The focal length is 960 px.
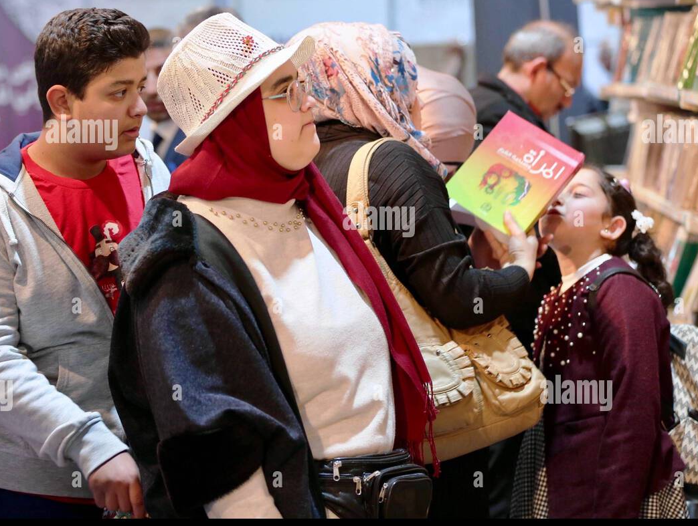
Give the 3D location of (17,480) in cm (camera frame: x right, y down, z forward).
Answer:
(-70, 46, 207)

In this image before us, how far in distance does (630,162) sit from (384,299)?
12.4 feet

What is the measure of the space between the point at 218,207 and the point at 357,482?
59 centimetres

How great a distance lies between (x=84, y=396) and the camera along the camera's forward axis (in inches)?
81.3

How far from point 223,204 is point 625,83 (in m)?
3.88

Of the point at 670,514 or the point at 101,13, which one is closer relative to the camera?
the point at 101,13

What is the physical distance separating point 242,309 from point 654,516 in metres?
1.41

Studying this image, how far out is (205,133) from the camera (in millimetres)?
1802

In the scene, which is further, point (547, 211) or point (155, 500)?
point (547, 211)

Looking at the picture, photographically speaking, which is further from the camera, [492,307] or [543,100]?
[543,100]

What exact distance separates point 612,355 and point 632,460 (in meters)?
0.27

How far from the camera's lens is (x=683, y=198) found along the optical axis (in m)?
3.92

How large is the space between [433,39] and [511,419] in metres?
6.61

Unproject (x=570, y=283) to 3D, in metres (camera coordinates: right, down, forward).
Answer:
(0.63, 0.06, 2.71)

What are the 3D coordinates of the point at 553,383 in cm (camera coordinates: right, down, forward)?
(56, 33, 261)

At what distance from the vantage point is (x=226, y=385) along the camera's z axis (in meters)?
1.70

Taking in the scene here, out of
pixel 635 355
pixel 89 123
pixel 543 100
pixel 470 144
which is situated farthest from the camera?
pixel 543 100

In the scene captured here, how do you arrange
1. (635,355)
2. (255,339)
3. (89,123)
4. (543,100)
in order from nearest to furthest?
(255,339) < (89,123) < (635,355) < (543,100)

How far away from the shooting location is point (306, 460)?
5.71ft

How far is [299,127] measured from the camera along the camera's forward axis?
5.99 feet

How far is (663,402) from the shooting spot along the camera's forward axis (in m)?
2.63

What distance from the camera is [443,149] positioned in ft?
9.43

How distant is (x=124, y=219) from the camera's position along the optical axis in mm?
2170
